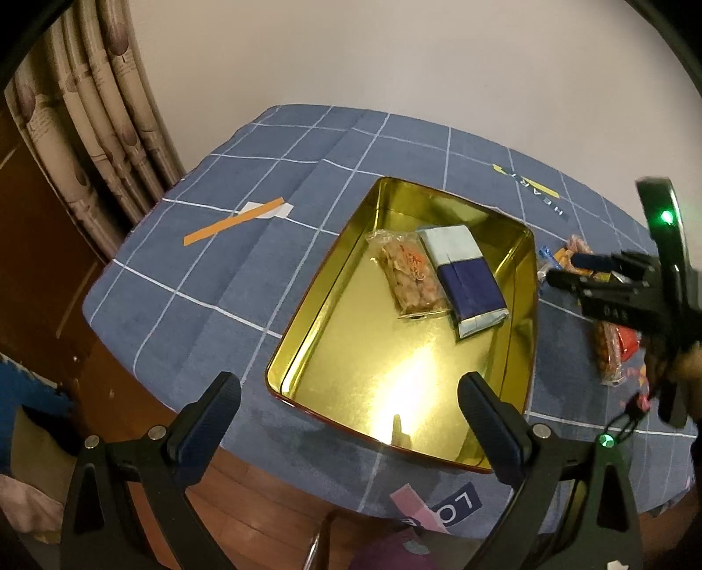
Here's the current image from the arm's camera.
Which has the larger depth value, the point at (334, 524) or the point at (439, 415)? point at (334, 524)
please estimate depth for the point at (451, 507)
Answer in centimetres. 15
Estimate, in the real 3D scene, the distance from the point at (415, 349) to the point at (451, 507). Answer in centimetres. 14
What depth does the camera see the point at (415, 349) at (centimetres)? 22
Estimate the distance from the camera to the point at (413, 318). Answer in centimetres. 23
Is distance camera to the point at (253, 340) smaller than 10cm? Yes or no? no
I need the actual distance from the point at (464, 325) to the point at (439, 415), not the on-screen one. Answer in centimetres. 8
